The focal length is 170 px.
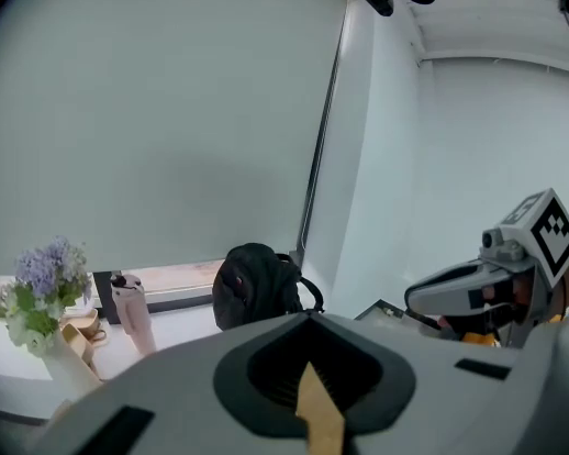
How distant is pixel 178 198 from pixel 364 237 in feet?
2.741

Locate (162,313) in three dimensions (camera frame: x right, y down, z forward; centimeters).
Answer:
(-52.5, 35.3, 57.7)

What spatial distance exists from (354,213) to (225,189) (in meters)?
0.541

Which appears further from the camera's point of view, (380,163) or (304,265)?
(304,265)

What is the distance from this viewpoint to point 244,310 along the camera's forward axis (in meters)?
0.443

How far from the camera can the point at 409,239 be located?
1177 mm

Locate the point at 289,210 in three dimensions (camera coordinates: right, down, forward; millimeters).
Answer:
(23, -83, 796)

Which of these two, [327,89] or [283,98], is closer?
[283,98]

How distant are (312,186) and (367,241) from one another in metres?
0.423

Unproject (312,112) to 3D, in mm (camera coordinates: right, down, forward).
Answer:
(123, -559, 708)

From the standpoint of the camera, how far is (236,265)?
541 mm

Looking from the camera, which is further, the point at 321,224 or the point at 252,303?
the point at 321,224

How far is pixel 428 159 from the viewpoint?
1009mm

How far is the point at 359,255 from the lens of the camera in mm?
825

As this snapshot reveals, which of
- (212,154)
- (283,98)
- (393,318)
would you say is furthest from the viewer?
(393,318)

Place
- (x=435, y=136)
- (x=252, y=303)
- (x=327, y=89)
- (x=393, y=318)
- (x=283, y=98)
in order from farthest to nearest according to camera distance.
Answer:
1. (x=393, y=318)
2. (x=435, y=136)
3. (x=327, y=89)
4. (x=283, y=98)
5. (x=252, y=303)

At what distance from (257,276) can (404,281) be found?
139.7 cm

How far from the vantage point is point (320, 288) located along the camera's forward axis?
81.6 cm

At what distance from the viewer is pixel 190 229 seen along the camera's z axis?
0.560 m

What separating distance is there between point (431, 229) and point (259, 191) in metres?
1.334

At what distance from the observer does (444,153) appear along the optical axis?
0.906m

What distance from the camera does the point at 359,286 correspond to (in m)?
0.935

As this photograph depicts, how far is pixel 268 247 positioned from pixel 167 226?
357mm
